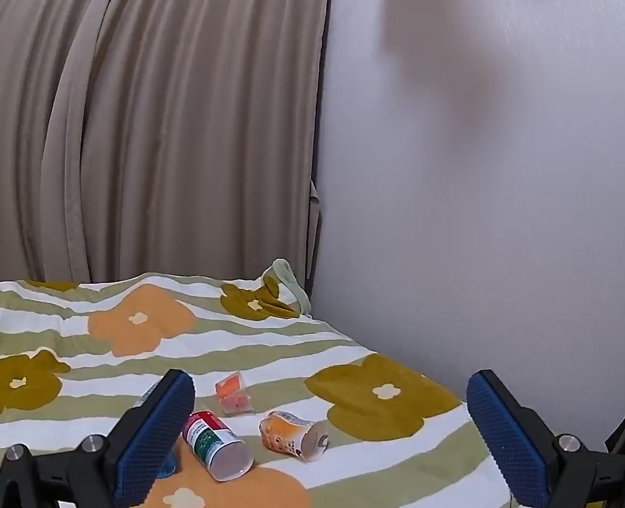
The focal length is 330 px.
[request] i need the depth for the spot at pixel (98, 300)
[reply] 33.0 inches
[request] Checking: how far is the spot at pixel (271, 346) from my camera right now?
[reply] 30.5 inches
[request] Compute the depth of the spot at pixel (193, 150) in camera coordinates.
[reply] 47.9 inches
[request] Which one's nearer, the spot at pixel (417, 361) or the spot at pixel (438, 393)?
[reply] the spot at pixel (438, 393)
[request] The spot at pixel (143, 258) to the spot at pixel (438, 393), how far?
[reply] 49.1 inches
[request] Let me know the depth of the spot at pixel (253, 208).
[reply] 55.7 inches
